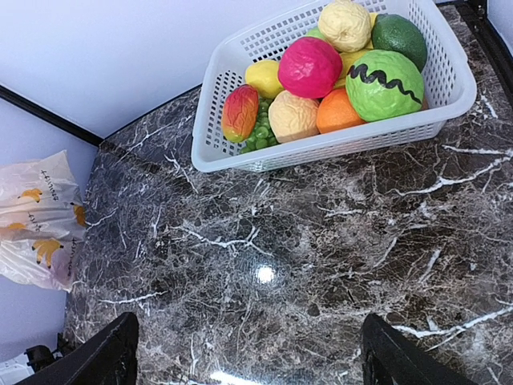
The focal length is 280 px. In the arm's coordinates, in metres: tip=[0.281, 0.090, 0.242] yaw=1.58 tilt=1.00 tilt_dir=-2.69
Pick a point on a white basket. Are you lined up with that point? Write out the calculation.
White basket: at (451, 88)
Going straight down, the gripper lands at: (365, 309)
Error right in the image ≈ 0.148 m
Error up in the image ≈ 0.197 m
Image right, in the arm's axes = (cos(yaw), sin(yaw)) = (cos(1.58), sin(1.58)) = (-0.009, 1.000)
Image up, in the arm's axes = (-sin(yaw), cos(yaw)) = (-1.000, -0.009)
Move = error right * image right + error up * image up = 0.148 * (-0.009, 1.000) + 0.197 * (-1.000, -0.009) = (-0.198, 0.146) m
New position = tip + move = (0.281, 0.090) + (-0.198, 0.146) = (0.083, 0.236) m
Distance to move = sqrt((-0.198)^2 + 0.146^2) = 0.246 m
Lined up (within 0.02 m)? 0.246 >= 0.02, so no
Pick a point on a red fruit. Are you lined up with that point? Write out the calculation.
Red fruit: at (241, 104)
Going straight down, the gripper lands at: (365, 309)
Error right in the image ≈ -0.110 m
Error up in the image ≈ 0.271 m
Image right, in the arm's axes = (cos(yaw), sin(yaw)) = (cos(1.58), sin(1.58)) = (-0.009, 1.000)
Image up, in the arm's axes = (-sin(yaw), cos(yaw)) = (-1.000, -0.009)
Move = error right * image right + error up * image up = -0.110 * (-0.009, 1.000) + 0.271 * (-1.000, -0.009) = (-0.270, -0.112) m
New position = tip + move = (0.281, 0.090) + (-0.270, -0.112) = (0.011, -0.022) m
Distance to move = sqrt((-0.270)^2 + (-0.112)^2) = 0.292 m
Lined up (within 0.02 m)? 0.292 >= 0.02, so no
